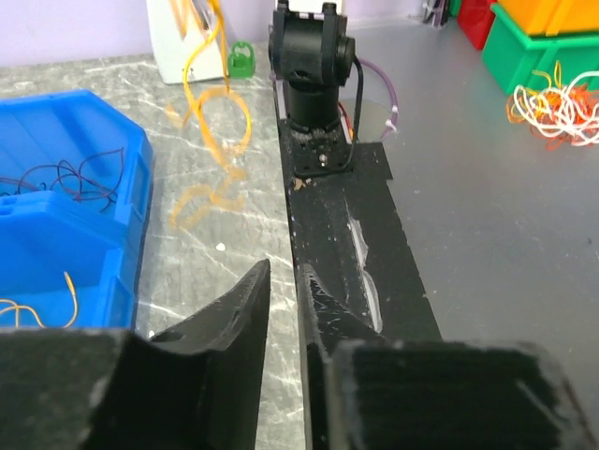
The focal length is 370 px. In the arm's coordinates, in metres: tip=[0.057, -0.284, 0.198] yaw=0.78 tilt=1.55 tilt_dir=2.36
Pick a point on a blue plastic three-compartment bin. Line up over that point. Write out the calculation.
Blue plastic three-compartment bin: pixel (71, 150)
Going straight down, the gripper lands at: (304, 392)
Error right in the image ≈ -0.262 m
Error up in the image ≈ 0.238 m
Image right, in the arm's axes = (cos(yaw), sin(yaw)) = (cos(0.78), sin(0.78)) = (0.711, 0.703)
Image up, in the arm's axes = (-sin(yaw), cos(yaw)) = (-0.703, 0.711)
Move = error right * image right + error up * image up = -0.262 * (0.711, 0.703) + 0.238 * (-0.703, 0.711) = (-0.354, -0.015) m
Target = tip + move = (0.057, -0.284) + (-0.354, -0.015) = (-0.297, -0.299) m
Distance to move = sqrt((-0.354)^2 + (-0.015)^2) = 0.354 m
Lined up before moving (within 0.02 m)? 0.354 >= 0.02, so no
